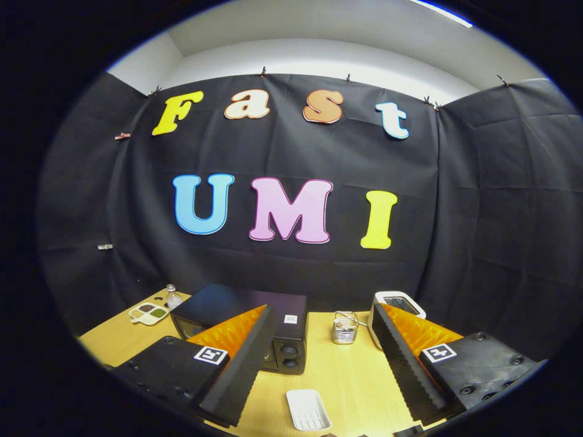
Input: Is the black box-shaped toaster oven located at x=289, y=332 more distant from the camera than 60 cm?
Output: nope
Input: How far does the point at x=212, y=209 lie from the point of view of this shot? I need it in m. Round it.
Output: 0.88
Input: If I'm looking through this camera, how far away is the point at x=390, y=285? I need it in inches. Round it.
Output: 34
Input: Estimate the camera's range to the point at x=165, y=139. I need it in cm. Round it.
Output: 85
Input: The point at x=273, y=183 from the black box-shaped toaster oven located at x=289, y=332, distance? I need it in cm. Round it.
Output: 69
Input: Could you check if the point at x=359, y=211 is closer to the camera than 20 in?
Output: nope
